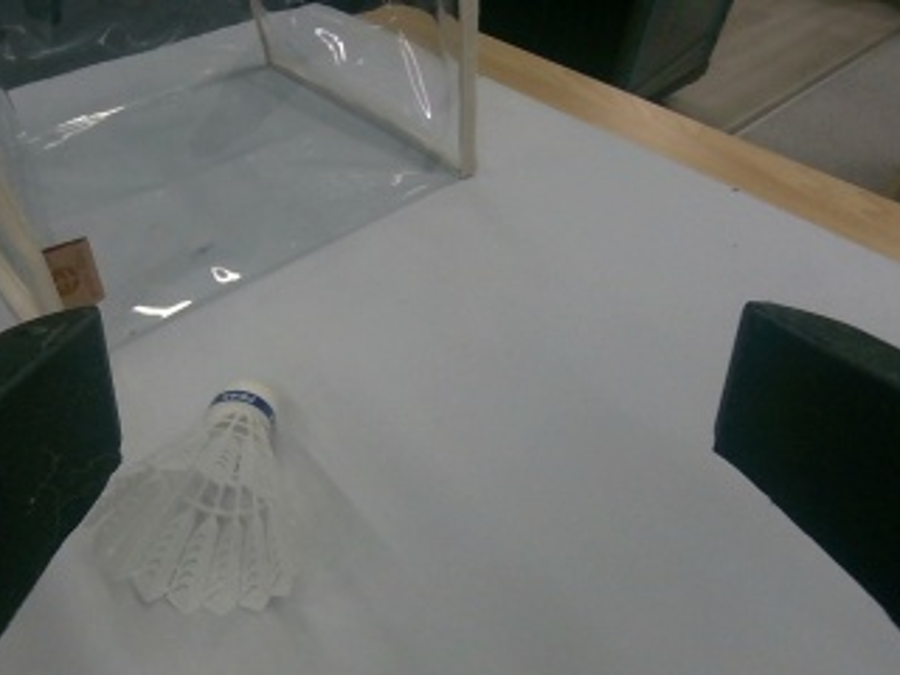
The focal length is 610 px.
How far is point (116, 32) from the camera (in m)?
0.385
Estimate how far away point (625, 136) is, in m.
0.426
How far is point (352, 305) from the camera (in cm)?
28.8
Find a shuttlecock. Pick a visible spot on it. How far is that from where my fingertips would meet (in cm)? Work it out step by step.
Where the fingertips would meet: pixel (421, 384), depth ≈ 11.2 cm
Shuttlecock: pixel (206, 516), depth ≈ 21.6 cm
Forward = object depth - fingertip depth = 21.6 - 11.2 = 10.4 cm
Right of the fingertips ≈ -6.7 cm
Down from the fingertips ≈ 5.4 cm
Distance = √(forward² + right² + down²) = √(10.4² + (-6.7)² + 5.4²) = 13.5 cm
